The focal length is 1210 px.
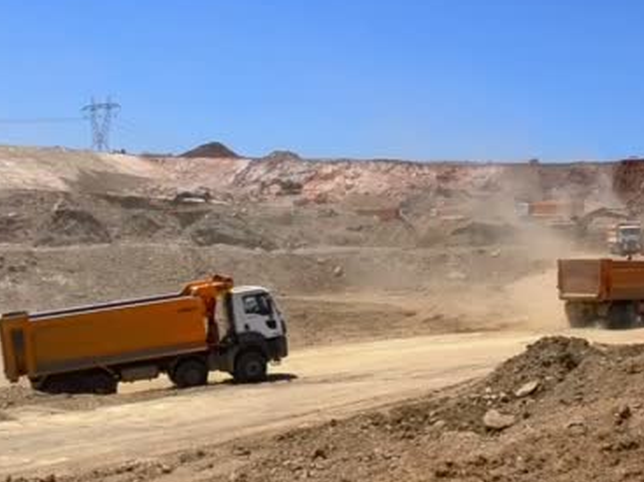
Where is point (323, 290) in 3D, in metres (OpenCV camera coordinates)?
(0.07, 2.07, 50.85)

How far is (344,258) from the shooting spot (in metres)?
54.3

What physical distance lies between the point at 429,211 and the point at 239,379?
169ft

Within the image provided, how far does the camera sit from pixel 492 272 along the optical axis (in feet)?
179

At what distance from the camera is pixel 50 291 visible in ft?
134

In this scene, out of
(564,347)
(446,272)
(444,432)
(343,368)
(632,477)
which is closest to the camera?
(632,477)

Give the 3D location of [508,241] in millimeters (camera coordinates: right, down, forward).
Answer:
(9629, 2, 62815)

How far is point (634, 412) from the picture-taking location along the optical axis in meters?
10.6

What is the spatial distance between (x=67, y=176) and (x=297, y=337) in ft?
132

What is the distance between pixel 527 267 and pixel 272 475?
148 feet

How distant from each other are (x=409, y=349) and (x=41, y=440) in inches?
676

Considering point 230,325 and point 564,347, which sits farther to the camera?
point 230,325

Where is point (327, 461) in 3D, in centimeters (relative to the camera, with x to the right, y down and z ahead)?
(5, 210, 1143)

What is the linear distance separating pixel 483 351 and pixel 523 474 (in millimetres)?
21887

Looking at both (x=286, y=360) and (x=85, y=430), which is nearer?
(x=85, y=430)

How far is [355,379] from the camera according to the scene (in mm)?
25916

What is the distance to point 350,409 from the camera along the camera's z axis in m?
19.8

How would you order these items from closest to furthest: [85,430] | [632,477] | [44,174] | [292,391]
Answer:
1. [632,477]
2. [85,430]
3. [292,391]
4. [44,174]

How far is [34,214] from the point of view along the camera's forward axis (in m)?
50.6

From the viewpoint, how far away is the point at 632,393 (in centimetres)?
1129

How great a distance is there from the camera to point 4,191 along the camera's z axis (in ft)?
184

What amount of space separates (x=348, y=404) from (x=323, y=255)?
111ft

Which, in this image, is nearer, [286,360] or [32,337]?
[32,337]
